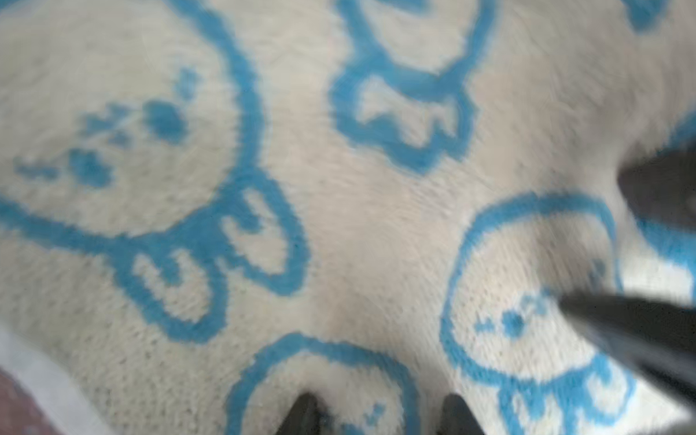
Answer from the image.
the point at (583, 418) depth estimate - 10.4 centimeters.
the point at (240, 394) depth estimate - 9.5 centimeters.
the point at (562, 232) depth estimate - 9.1 centimeters.
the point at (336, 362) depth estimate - 9.5 centimeters.
